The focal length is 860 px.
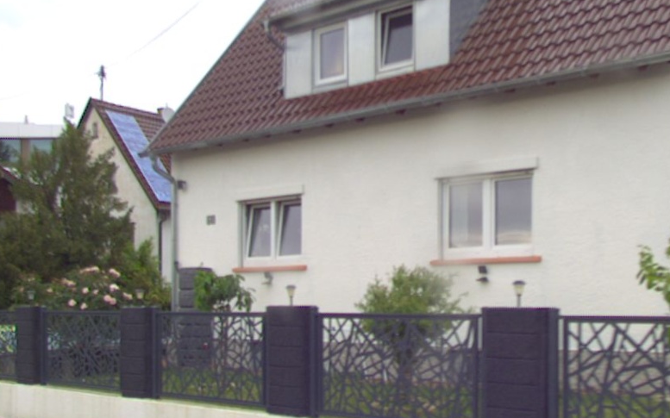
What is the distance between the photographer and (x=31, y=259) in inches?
1155

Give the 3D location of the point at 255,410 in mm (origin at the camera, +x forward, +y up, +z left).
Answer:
(9378, -2163, 870)

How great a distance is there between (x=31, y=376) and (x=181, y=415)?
3495mm

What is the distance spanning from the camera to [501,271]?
1178 centimetres

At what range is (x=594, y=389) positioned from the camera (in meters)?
6.45

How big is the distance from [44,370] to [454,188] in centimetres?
642

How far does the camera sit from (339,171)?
1403 cm

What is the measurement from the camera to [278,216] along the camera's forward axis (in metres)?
18.7

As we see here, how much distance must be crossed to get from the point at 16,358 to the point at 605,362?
10.2 metres

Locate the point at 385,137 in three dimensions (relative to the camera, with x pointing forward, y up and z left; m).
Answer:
(13.41, 1.06, -0.79)

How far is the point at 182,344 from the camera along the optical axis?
10.1 m

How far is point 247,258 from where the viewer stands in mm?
15613

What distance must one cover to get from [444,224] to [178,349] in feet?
14.7

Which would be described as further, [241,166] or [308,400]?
[241,166]

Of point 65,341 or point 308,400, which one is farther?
point 65,341

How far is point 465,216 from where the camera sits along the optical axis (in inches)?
506

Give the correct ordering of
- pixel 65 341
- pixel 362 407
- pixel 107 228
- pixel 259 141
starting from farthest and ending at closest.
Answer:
pixel 107 228 > pixel 259 141 > pixel 65 341 > pixel 362 407

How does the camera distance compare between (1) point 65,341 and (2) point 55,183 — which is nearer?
(1) point 65,341

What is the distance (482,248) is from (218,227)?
18.7ft

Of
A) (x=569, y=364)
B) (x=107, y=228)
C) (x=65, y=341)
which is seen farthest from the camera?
(x=107, y=228)

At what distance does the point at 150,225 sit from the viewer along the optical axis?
1474 inches

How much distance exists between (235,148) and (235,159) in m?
0.18

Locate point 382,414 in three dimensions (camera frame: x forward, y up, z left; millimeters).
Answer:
(9169, -2161, -518)
